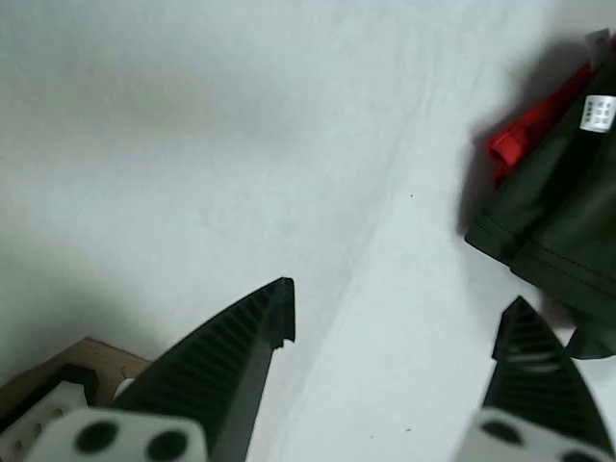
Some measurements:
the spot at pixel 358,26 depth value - 7.8 inches
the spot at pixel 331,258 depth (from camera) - 8.5 inches
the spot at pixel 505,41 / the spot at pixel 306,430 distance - 8.6 inches
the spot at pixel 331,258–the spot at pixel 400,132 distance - 2.7 inches
